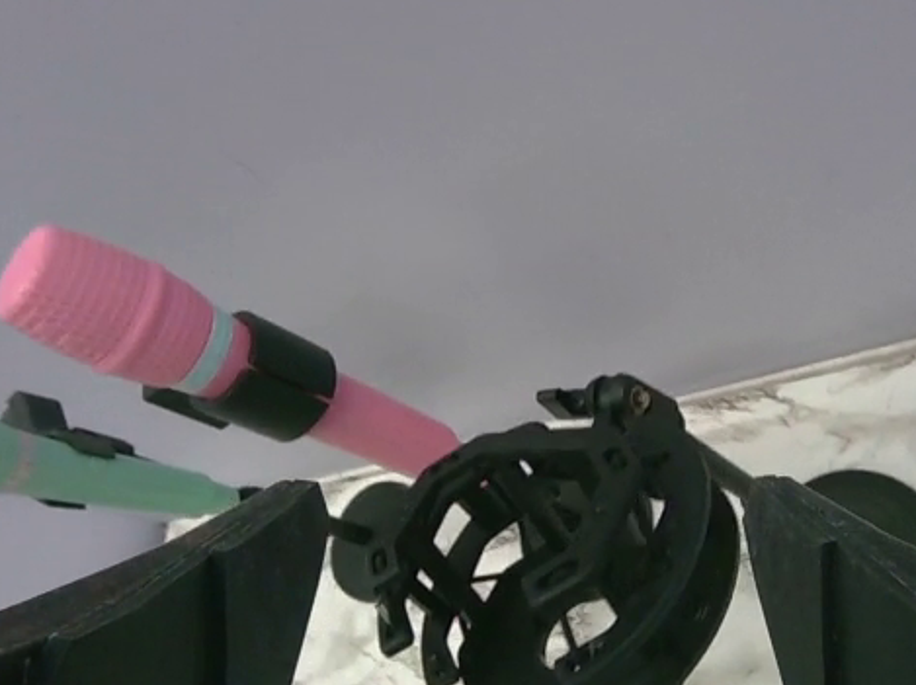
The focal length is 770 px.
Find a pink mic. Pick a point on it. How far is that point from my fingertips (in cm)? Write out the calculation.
Where the fingertips would meet: at (534, 494), depth ≈ 14.9 cm
Pink mic: at (102, 305), depth ≈ 25.6 cm
Forward = object depth - fingertip depth = 25.6 - 14.9 = 10.7 cm
Right of the fingertips ≈ -15.0 cm
Down from the fingertips ≈ -4.9 cm
Distance = √(forward² + right² + down²) = √(10.7² + (-15.0)² + (-4.9)²) = 19.1 cm
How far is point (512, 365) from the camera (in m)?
0.565
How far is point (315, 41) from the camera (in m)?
0.312
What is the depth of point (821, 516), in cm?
11.3
